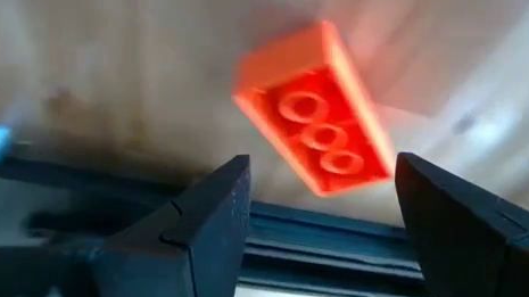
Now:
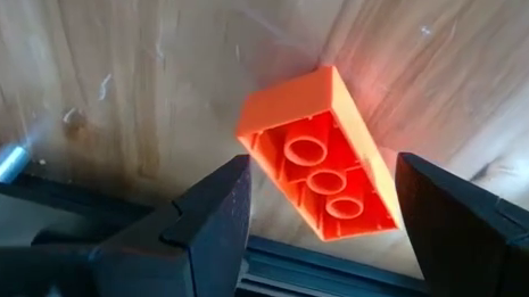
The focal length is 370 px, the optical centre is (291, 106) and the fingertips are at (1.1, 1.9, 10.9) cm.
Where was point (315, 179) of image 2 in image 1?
[312, 135]
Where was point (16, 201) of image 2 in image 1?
[6, 183]
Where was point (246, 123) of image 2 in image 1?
[240, 84]
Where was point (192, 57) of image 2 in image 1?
[180, 21]
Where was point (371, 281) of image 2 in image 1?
[360, 234]
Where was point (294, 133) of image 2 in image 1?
[290, 89]
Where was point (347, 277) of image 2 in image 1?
[339, 231]
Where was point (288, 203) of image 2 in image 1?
[285, 163]
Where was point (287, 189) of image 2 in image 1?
[284, 148]
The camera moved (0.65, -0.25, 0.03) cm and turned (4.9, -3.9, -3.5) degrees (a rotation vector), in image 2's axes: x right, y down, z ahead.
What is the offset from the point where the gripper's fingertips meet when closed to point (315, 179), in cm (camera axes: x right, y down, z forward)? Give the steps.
Match in image 1: (312, 135)
Lens distortion: small
With the camera's turn undone = (312, 135) rotated by (-4.9, 3.9, 3.5) degrees = (335, 169)
Shift in x = 335 - 315 = 20 px
Pixels from centre = 335 - 291 = 44 px
Depth = (focal length · move right - pixels from centre · move ahead) / shift = (370 · 0.65 - 44 · 0.03) / 20 = (240.5 - 1.32) / 20 = 239.18 / 20 = 12.0 cm
Right of the camera = (x - centre x) · depth / focal length = (315 - 291) · 12.0 / 370 = 0.8 cm
Down from the camera = (y - centre y) · depth / focal length = (179 - 106) · 12.0 / 370 = 2.4 cm
From the fingertips = (right, down, depth) - fingertips = (0.8, 2.4, 12.0) - (1.1, 1.9, 10.9) = (-0.3, 0.5, 1.1) cm
Between the fingers? maybe
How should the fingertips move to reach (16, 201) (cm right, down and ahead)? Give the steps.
Match in image 1: (6, 183)
Lens distortion: small
With the camera's turn undone = (6, 183) rotated by (-4.9, 3.9, 3.5) degrees = (34, 196)
Shift in x = 34 - 16 = 18 px
Pixels from centre = 34 - 291 = -257 px
Depth = (focal length · move right - pixels from centre · move ahead) / shift = (370 · 0.65 - (-257) · 0.03) / 18 = (240.5 - (-7.71)) / 18 = 248.21 / 18 = 13.8 cm
Right of the camera ≈ -10.4 cm
Down from the camera ≈ 3.6 cm
From the fingertips = (right, down, depth) - fingertips = (-10.4, 3.6, 13.8) - (1.1, 1.9, 10.9) = (-11.5, 1.7, 2.9) cm
Between the fingers? no
